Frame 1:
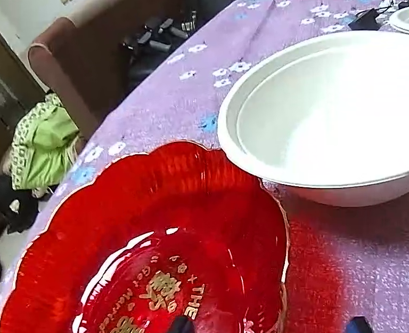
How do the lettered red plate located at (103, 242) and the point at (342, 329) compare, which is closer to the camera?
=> The point at (342, 329).
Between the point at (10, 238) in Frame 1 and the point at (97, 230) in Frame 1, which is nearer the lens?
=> The point at (97, 230) in Frame 1.
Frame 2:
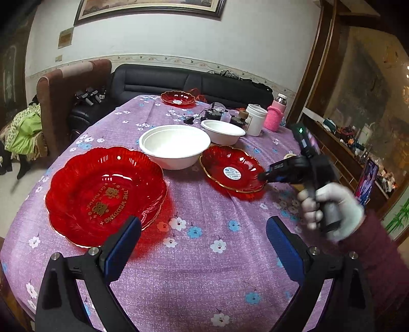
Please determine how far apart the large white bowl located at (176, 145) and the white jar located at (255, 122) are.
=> 33.4 cm.
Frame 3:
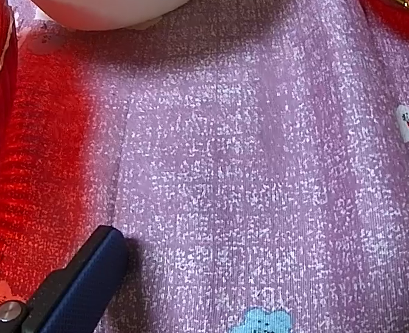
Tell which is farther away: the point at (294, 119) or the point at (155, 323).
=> The point at (294, 119).
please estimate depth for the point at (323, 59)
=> 13.4 cm.
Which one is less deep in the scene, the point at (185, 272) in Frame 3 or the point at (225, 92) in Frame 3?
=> The point at (185, 272) in Frame 3.
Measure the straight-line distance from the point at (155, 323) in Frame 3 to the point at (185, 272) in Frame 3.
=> 1.9 cm.
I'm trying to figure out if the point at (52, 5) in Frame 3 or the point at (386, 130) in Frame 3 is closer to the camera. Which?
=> The point at (386, 130) in Frame 3.
